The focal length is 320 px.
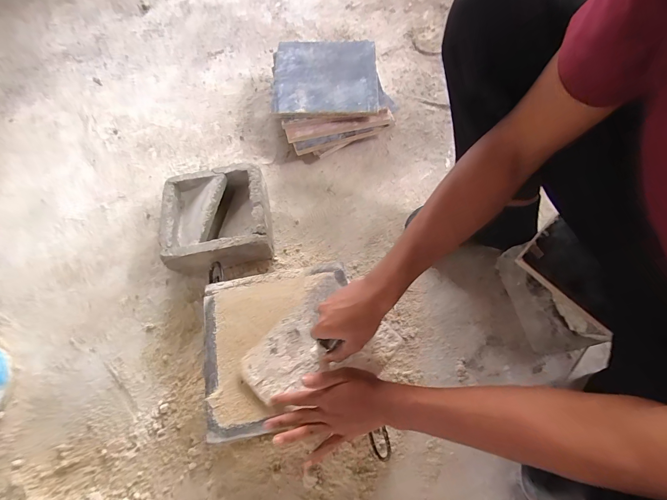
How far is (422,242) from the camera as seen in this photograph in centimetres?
39.8

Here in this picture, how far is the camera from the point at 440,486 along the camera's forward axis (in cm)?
52.5

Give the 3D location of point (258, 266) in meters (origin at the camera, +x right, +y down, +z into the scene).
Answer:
(-0.158, 0.036, 0.670)

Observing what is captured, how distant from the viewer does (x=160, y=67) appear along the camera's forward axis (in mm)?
917

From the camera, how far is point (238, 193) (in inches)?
26.70

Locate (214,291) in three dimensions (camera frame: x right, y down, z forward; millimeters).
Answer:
(-198, 69, 532)

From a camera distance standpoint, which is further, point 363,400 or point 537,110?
point 363,400

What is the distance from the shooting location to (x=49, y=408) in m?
0.59

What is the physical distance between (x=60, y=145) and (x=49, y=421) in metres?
0.61

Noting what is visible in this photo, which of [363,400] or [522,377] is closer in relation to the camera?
[363,400]

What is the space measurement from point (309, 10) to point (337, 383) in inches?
44.41

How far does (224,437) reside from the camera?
451 mm

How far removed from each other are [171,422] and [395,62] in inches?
41.33

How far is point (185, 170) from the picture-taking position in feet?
2.55

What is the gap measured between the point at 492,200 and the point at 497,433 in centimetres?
24.8

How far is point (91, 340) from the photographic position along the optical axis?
621 millimetres

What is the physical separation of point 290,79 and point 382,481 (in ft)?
2.77

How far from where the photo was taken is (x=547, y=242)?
0.52 m

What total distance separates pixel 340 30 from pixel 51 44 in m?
0.84

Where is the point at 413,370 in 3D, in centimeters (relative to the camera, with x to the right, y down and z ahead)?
(15.0, 22.6, 59.8)

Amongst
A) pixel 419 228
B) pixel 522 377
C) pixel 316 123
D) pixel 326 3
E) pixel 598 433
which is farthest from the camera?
pixel 326 3

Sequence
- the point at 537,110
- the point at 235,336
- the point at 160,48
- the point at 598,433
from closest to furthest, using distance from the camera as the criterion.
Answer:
1. the point at 598,433
2. the point at 537,110
3. the point at 235,336
4. the point at 160,48

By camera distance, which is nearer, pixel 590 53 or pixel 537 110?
pixel 590 53
